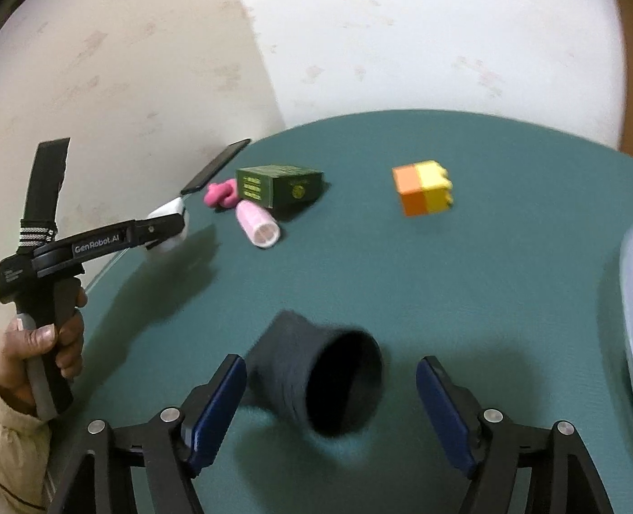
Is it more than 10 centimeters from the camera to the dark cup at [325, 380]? Yes.
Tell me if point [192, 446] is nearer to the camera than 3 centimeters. No.
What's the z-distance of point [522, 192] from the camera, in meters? The depth is 0.186 meters.
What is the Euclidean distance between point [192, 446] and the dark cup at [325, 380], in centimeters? approx 9.8 centimeters
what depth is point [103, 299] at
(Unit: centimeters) 29.9 centimeters from the camera.
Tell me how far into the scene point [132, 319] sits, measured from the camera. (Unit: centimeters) The depth is 24.5 centimeters.
